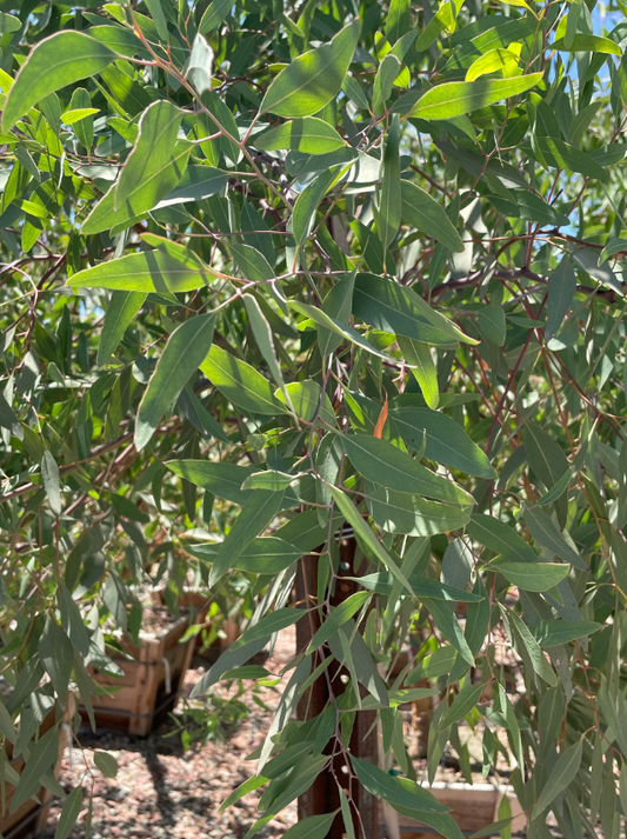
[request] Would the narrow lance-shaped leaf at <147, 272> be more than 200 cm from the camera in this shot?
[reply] No
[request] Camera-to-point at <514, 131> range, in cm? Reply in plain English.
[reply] Depth: 115.7 cm.
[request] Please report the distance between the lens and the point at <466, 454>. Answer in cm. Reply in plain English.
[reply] Roughly 92.3 cm.
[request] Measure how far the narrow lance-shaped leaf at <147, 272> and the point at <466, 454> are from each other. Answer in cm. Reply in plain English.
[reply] ~29.1 cm
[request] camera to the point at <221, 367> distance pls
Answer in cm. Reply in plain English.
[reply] That's 90.6 cm.
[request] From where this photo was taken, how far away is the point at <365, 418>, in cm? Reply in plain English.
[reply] Maybe 97.2 cm.
